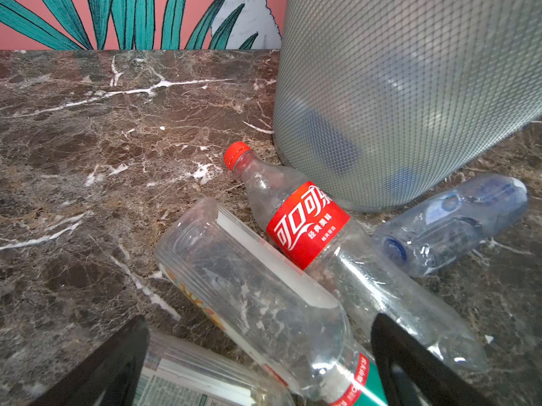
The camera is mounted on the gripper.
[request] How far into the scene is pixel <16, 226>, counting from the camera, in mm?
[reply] approximately 200 millimetres
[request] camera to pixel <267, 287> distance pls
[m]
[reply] approximately 0.150 metres
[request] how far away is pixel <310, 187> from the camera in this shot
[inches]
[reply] approximately 7.6 inches
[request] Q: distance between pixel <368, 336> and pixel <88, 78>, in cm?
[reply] approximately 44.7 centimetres
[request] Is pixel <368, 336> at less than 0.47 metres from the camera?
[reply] yes
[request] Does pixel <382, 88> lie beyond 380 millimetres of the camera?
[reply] no
